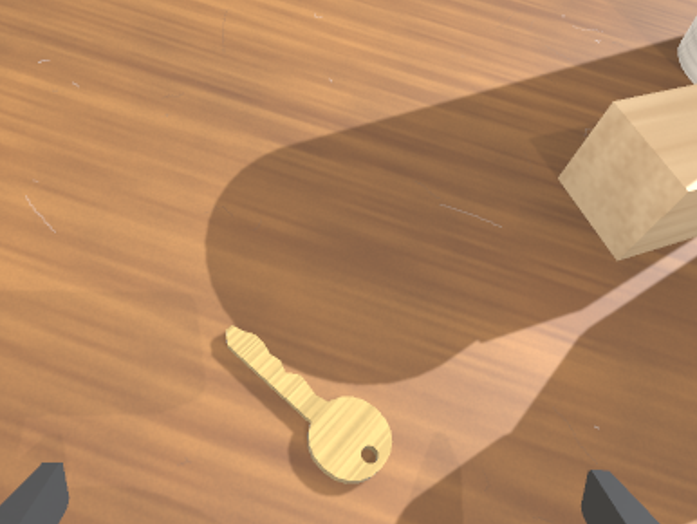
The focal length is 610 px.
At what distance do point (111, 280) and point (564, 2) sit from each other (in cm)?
20.8

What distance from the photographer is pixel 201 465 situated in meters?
0.132

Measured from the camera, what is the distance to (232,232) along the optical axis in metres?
0.165

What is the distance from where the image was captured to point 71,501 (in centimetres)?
12.3

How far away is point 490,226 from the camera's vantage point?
0.183 m

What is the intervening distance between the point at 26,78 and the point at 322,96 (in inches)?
3.59

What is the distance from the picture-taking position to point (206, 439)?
5.30 inches

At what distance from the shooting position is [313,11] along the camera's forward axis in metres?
0.222

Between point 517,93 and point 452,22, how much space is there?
4.0 cm

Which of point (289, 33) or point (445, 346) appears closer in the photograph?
point (445, 346)

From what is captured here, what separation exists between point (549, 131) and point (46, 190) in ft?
0.519

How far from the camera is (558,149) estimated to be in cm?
20.6

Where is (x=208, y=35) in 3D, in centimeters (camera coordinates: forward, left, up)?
(20.6, 4.7, 7.7)

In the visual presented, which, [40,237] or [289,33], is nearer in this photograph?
[40,237]

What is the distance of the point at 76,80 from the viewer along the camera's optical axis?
18.5 cm

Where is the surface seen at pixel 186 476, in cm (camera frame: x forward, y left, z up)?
(13.0, 3.5, -4.6)
